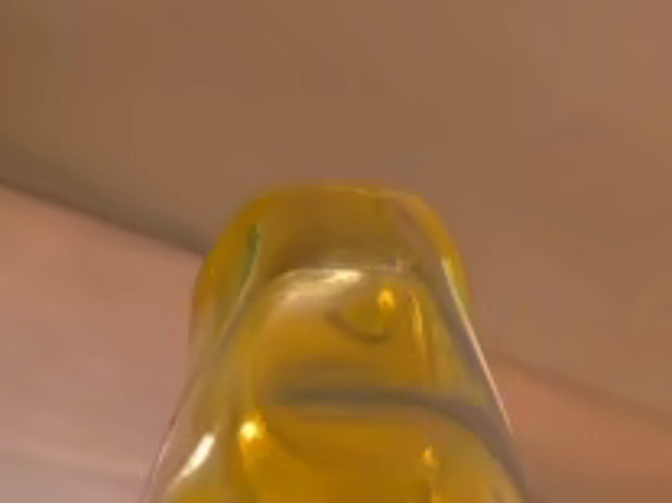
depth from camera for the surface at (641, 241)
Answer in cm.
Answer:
around 66.4 cm
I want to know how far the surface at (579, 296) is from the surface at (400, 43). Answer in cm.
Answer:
around 25.7 cm
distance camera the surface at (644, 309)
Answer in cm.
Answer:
around 72.4 cm
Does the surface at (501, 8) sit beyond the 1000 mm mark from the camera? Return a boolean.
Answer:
false
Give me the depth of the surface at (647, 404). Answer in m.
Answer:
around 0.827 m
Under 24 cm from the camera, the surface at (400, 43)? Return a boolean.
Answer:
false
